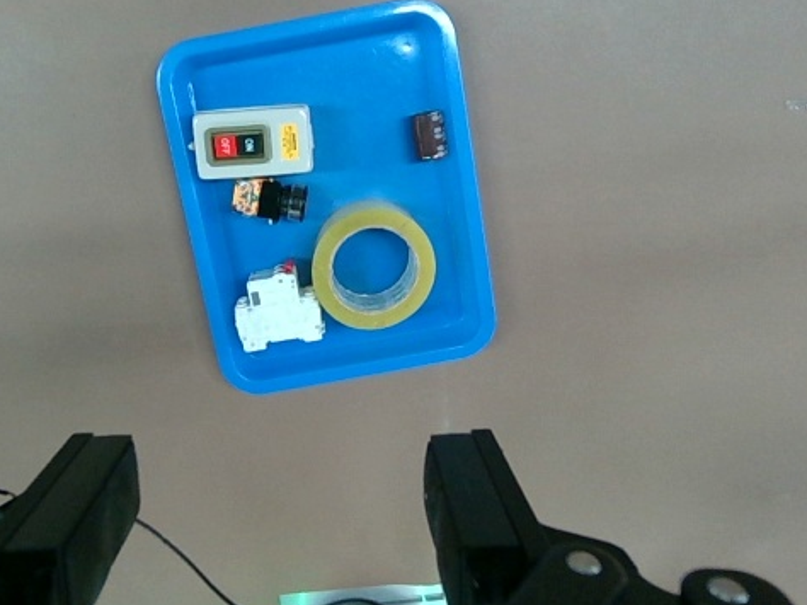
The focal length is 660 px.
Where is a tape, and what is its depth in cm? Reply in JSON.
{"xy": [370, 312], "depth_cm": 60.0}
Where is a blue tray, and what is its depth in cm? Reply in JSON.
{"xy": [370, 67], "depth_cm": 60.0}
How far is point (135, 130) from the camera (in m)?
0.61
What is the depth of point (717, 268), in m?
0.64
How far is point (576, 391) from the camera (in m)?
0.67
